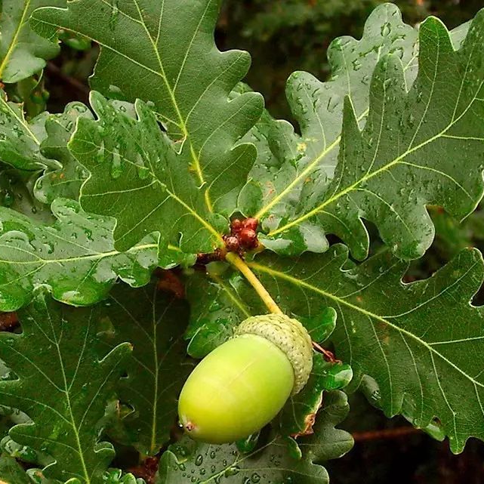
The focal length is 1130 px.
Guess the length of the green acorn seen at x=247, y=379. (Unit: cm) -> Roughly 2.7cm.
In the real world, how wide is the green acorn seen at x=247, y=379, in cm? -> Roughly 1.5cm.
